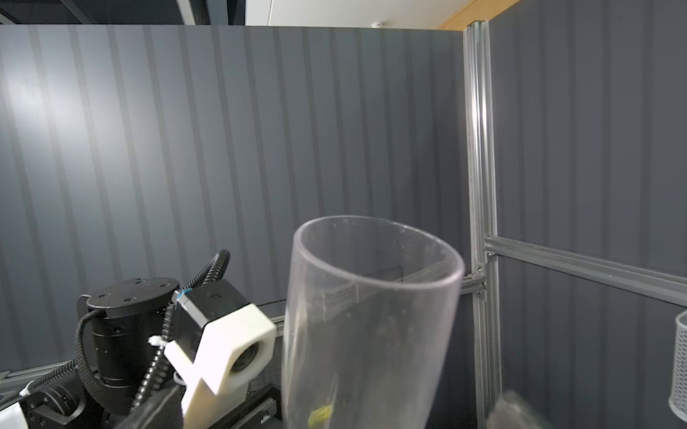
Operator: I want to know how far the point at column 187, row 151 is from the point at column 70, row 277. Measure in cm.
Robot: It comes to 29.4 cm.
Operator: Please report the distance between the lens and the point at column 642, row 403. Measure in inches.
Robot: Estimated at 21.1 in.
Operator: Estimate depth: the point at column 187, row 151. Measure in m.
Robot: Depth: 0.615 m.
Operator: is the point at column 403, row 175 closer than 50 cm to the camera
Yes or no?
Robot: No.
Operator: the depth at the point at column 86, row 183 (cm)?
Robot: I'd say 57.0 cm.
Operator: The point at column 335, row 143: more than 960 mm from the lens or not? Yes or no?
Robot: No.
